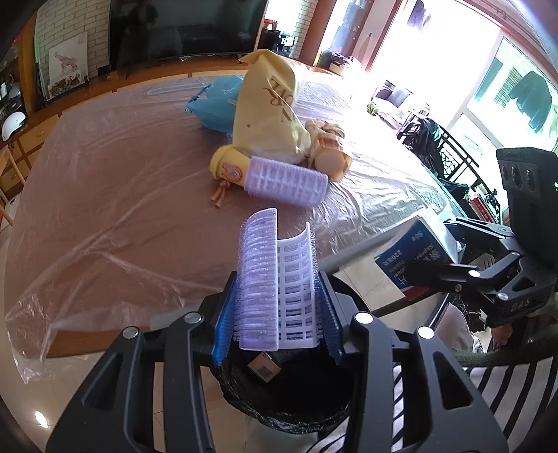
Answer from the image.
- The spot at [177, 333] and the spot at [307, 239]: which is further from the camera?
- the spot at [307, 239]
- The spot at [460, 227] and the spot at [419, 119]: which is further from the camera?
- the spot at [419, 119]
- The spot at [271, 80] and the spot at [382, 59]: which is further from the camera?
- the spot at [382, 59]
